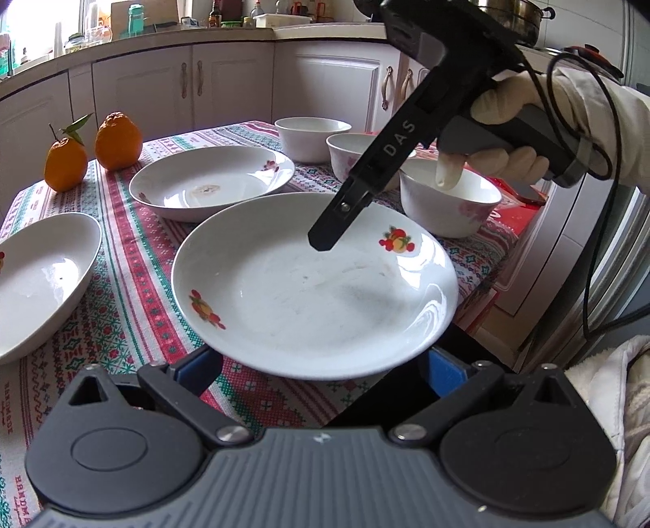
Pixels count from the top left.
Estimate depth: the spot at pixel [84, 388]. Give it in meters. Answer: 0.067 m
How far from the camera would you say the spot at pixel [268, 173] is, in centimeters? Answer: 34.2 cm
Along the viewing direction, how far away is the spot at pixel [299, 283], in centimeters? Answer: 20.1 cm
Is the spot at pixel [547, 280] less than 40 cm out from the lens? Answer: no
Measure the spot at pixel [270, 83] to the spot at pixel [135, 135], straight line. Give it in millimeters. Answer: 977 mm
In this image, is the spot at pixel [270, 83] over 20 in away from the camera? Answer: yes
